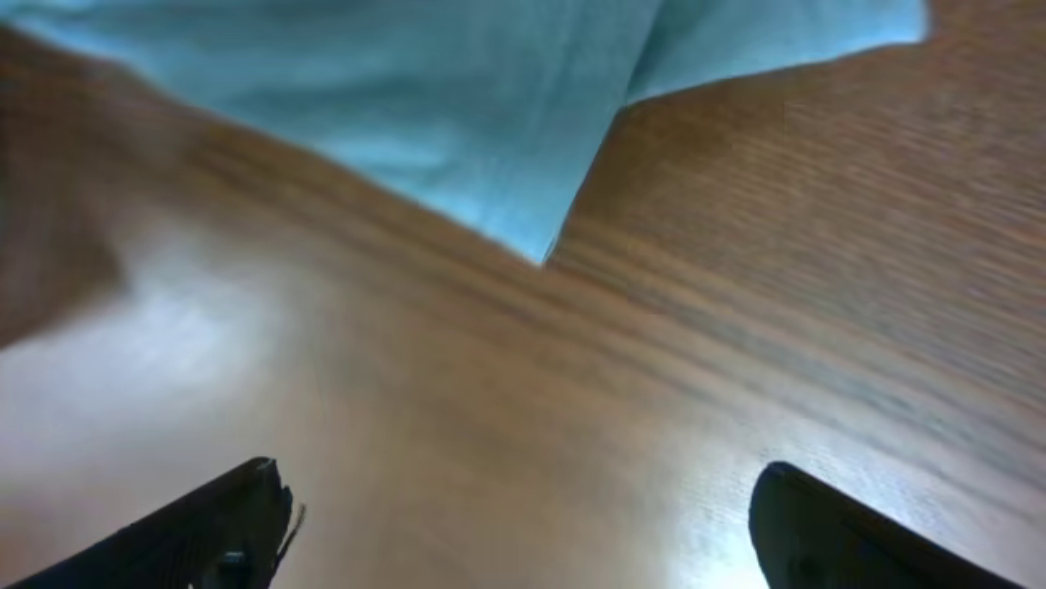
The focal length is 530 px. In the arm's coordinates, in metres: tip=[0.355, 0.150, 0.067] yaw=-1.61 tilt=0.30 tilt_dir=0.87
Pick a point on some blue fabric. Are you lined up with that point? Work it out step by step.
Blue fabric: at (455, 95)
Spot straight below the gripper: (578, 344)
Gap right in the image ~ -0.035 m
Gap up in the image ~ 0.075 m
Image right, in the arm's axes = (cos(yaw), sin(yaw)) = (cos(-1.61), sin(-1.61)) = (-0.039, -0.999)
Image up, in the arm's axes = (-sin(yaw), cos(yaw)) = (0.999, -0.039)
Move = gap right * image right + gap up * image up = -0.035 * (-0.039, -0.999) + 0.075 * (0.999, -0.039) = (0.076, 0.032) m
Goal = tip + move = (0.355, 0.150) + (0.076, 0.032) = (0.431, 0.182) m
Length of the move = sqrt(0.076**2 + 0.032**2) = 0.082 m
Lined up (within 0.02 m)? 0.082 >= 0.02, so no
